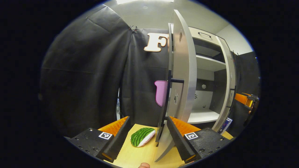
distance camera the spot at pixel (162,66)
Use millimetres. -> 653 millimeters
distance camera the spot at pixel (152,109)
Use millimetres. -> 687 millimeters
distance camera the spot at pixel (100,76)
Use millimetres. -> 386 millimeters
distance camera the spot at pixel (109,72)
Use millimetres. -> 457 millimeters
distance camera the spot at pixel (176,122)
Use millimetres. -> 108 millimeters
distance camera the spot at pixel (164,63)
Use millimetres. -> 648 millimeters
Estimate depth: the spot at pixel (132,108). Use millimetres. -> 681 millimeters
